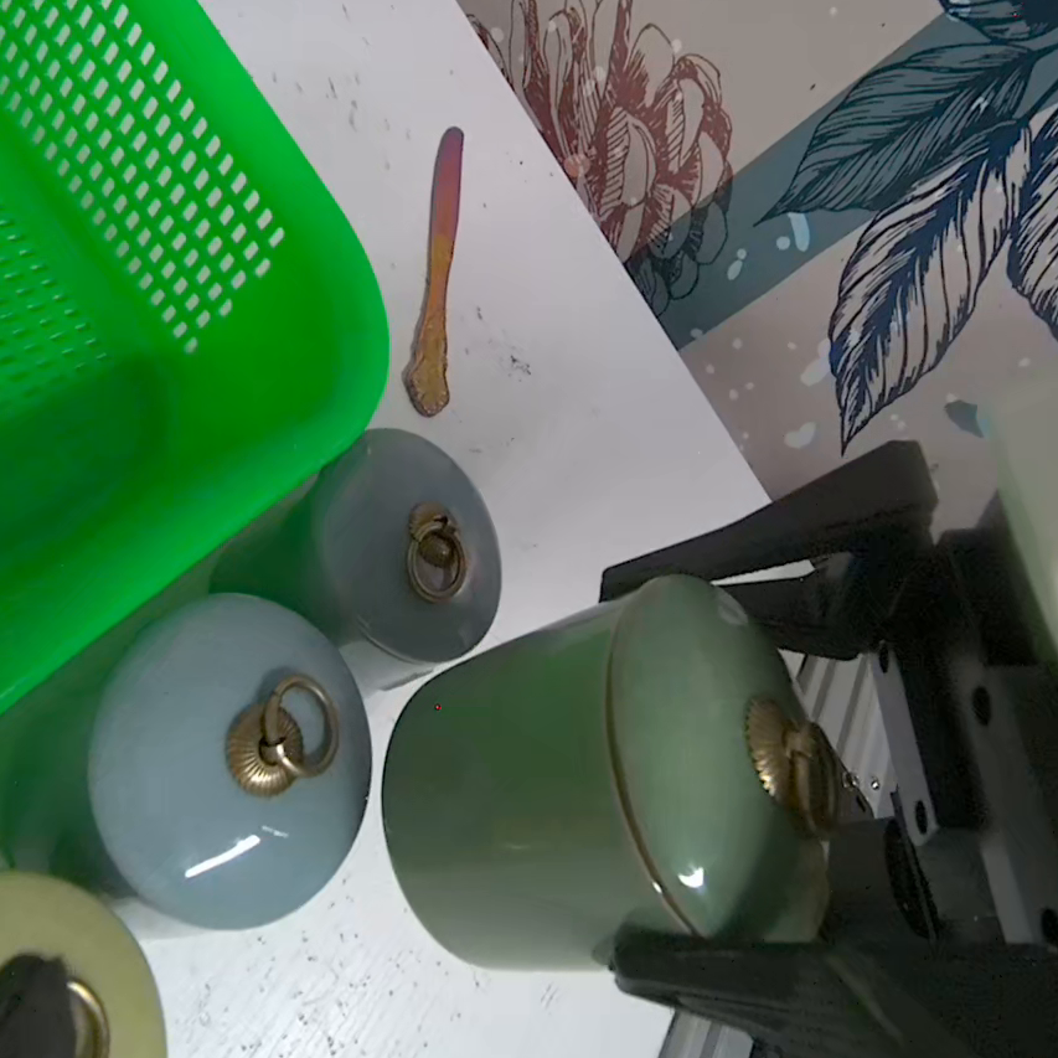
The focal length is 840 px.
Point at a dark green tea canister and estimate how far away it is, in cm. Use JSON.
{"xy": [548, 790], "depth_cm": 17.3}
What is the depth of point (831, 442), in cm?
69.7
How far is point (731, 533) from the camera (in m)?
0.207
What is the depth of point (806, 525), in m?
0.197
